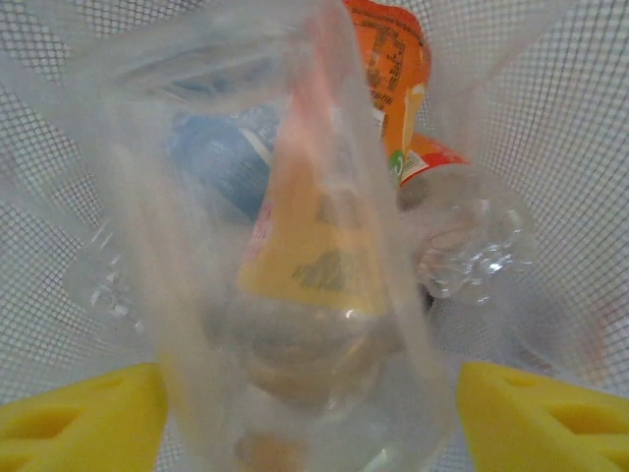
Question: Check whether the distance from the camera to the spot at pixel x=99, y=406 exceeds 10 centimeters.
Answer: No

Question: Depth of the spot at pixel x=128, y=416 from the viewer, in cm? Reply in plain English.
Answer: The distance between the lens and the spot at pixel x=128, y=416 is 8 centimeters.

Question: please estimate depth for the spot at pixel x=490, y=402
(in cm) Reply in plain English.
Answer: The spot at pixel x=490, y=402 sits 8 centimeters from the camera.

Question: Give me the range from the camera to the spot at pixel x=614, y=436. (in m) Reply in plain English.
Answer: The range from the camera to the spot at pixel x=614, y=436 is 0.06 meters.

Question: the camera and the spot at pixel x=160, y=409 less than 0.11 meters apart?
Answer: Yes

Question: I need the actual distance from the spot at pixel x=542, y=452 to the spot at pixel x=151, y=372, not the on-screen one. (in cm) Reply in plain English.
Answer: distance from the spot at pixel x=542, y=452 to the spot at pixel x=151, y=372 is roughly 8 centimeters

